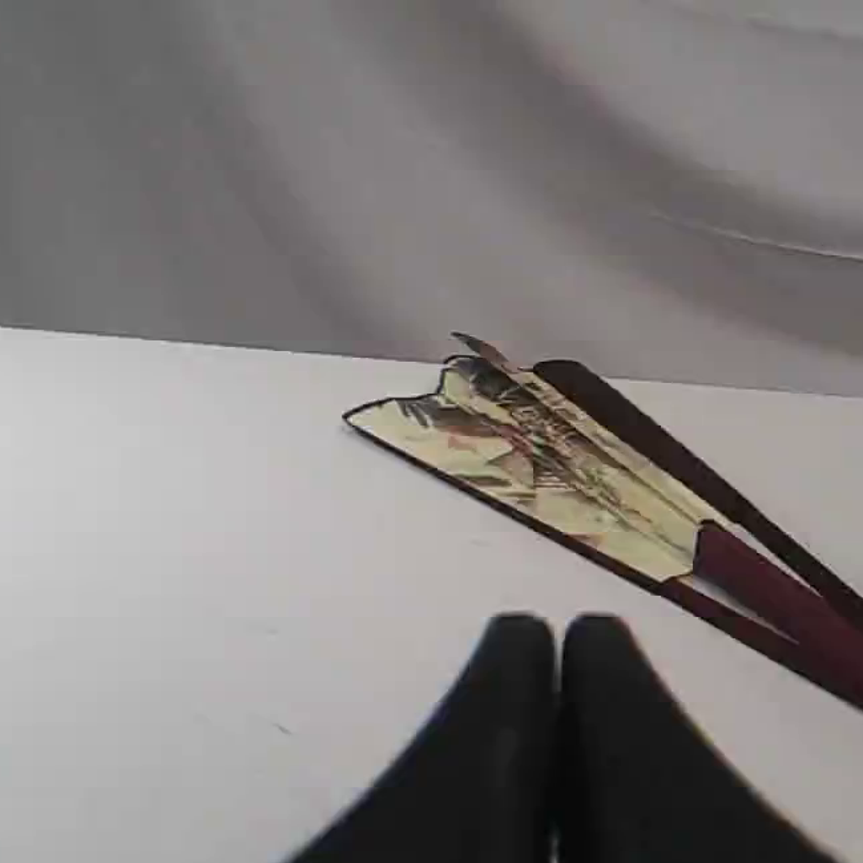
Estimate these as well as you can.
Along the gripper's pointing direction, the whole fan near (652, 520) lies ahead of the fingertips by 38.0 centimeters.
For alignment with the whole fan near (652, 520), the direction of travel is right.
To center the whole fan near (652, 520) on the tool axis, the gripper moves 4.7 centimeters right and 15.7 centimeters down.
